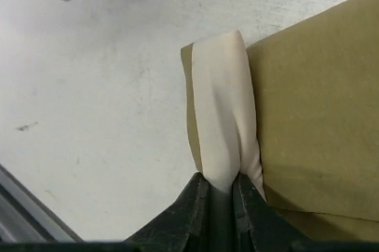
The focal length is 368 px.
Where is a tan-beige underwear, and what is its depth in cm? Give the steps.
Location: (221, 90)
Edges: (193, 154), (258, 146)
Apparent span = √((258 − 193)² + (154 − 146)²) = 65 px
Real span ≈ 2.5 cm
Distance = focal length × real span / apparent span = 368 × 2.5 / 65 = 14.2 cm
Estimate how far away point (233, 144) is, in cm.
13.4
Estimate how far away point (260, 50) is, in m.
0.147
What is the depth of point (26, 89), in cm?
26.7
